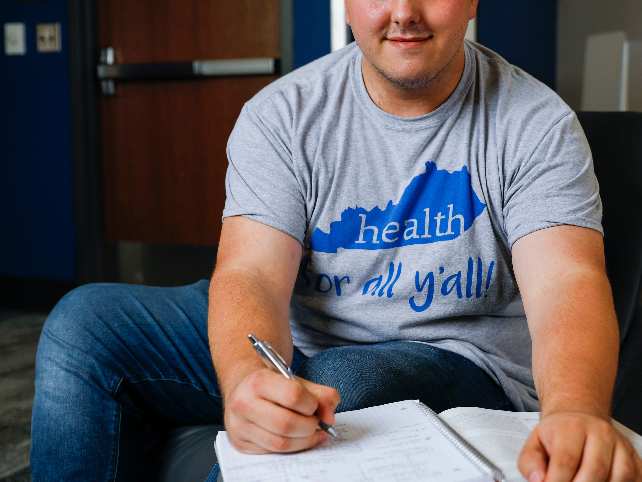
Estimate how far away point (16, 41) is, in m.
3.295
